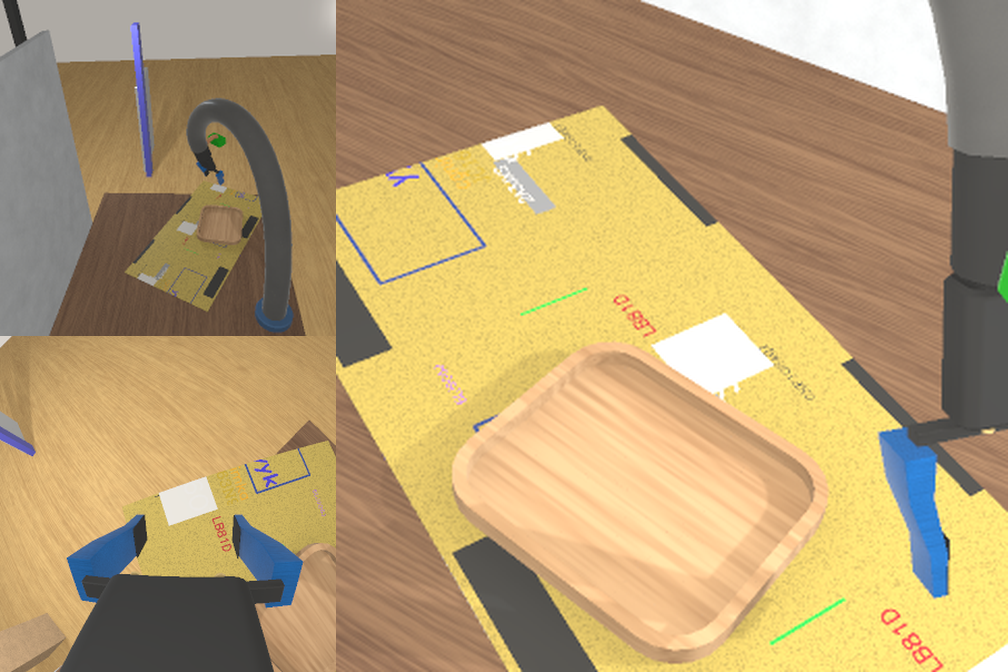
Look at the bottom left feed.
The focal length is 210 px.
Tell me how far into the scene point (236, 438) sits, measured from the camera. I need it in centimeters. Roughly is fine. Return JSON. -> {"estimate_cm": 102}
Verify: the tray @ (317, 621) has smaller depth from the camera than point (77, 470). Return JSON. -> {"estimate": true}
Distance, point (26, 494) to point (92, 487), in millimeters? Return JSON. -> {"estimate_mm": 577}
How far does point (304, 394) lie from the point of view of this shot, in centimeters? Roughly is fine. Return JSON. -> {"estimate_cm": 99}
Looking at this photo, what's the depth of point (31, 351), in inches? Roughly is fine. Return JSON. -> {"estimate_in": 66}
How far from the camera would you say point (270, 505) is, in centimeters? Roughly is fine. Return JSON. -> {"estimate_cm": 20}
